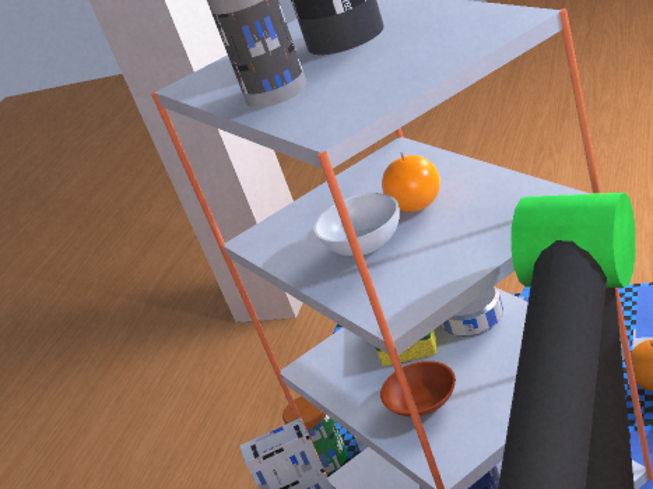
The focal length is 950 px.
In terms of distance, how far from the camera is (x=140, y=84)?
289.5 centimetres

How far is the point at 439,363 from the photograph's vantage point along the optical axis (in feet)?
3.802

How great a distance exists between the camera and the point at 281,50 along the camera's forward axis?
0.919 meters

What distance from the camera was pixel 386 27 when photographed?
1032 mm

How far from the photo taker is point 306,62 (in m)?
1.016

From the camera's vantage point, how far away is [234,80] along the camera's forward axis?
1039 mm

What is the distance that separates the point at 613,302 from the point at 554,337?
0.128 metres

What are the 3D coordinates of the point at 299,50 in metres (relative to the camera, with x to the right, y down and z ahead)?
(-0.029, -0.214, 1.055)

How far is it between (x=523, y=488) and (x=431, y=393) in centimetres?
44.5

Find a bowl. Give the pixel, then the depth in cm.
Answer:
(424, 386), 116.5 cm

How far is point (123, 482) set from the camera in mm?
2811

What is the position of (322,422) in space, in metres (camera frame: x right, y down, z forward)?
(-0.006, 0.262, 1.388)

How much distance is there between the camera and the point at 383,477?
1.362m
